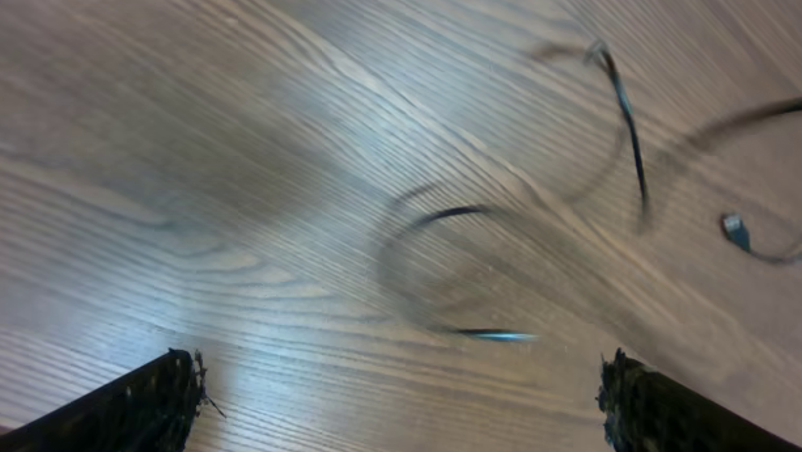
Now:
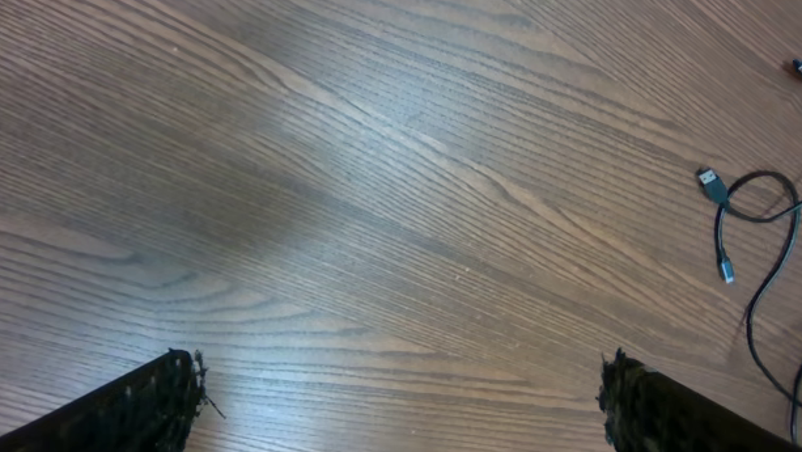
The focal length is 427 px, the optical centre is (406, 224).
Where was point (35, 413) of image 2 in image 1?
[57, 369]
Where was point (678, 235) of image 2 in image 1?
[697, 255]
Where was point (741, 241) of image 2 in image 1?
[757, 268]
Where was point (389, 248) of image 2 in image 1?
[417, 240]
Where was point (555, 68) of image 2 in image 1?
[599, 78]
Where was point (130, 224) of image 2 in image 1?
[168, 191]
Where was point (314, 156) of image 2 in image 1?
[356, 141]
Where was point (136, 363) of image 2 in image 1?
[159, 330]
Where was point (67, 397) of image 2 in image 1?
[90, 356]
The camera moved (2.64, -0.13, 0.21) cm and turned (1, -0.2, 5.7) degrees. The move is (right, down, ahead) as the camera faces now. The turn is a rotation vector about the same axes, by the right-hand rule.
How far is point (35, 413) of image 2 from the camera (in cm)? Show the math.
Match in image 1: (57, 369)
Lens distortion: small
With the camera's turn undone = (57, 369) rotated by (-1, 0.2, -5.7) degrees = (74, 411)
Disparity in x = 74 - 35 = 39 px
Pixels from centre = 74 - 406 = -332 px
Depth = (focal length * move right - pixels from centre * move ahead) / disparity = (427 * 2.64 - (-332) * 0.21) / 39 = (1127.28 - (-69.72)) / 39 = 1197 / 39 = 30.7 cm
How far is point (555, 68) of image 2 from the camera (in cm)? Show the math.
Match in image 1: (599, 78)
Lens distortion: small
With the camera's turn undone = (599, 78) rotated by (-1, 0.2, -5.7) degrees = (585, 68)
Disparity in x = 585 - 555 = 30 px
Pixels from centre = 585 - 406 = 179 px
Depth = (focal length * move right - pixels from centre * move ahead) / disparity = (427 * 2.64 - 179 * 0.21) / 30 = (1127.28 - 37.59) / 30 = 1089.69 / 30 = 36.3 cm
